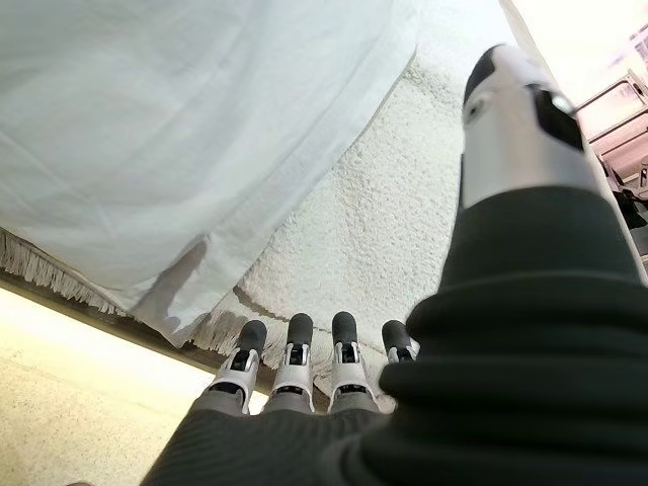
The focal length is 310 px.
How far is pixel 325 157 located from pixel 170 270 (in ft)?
0.53

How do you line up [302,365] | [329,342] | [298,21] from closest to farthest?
[302,365], [298,21], [329,342]

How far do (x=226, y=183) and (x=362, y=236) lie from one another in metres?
0.14

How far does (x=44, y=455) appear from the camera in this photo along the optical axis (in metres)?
0.34

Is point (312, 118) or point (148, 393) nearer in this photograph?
point (312, 118)

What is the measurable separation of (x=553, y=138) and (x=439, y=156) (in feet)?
0.94

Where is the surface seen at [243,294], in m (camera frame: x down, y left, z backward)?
(0.041, 0.062, -0.270)

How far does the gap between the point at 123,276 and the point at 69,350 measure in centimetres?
22.2

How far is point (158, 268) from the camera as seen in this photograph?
24.8 cm

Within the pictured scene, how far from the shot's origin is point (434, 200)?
0.33m

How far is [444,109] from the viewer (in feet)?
1.05

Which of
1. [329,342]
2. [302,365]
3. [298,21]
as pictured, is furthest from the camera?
[329,342]

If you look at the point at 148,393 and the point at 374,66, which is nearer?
the point at 374,66

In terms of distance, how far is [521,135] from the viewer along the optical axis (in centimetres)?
6.1

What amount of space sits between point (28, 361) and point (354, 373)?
0.42m

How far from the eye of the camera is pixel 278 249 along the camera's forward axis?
264 millimetres

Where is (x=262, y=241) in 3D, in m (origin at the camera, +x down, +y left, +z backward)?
(-0.005, 0.045, -0.263)

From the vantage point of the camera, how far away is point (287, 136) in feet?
0.77

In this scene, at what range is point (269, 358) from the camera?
0.30 metres

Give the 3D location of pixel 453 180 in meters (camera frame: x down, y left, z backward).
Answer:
(-0.071, -0.148, -0.334)

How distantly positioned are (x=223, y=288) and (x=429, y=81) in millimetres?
278

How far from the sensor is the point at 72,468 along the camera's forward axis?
0.34 metres
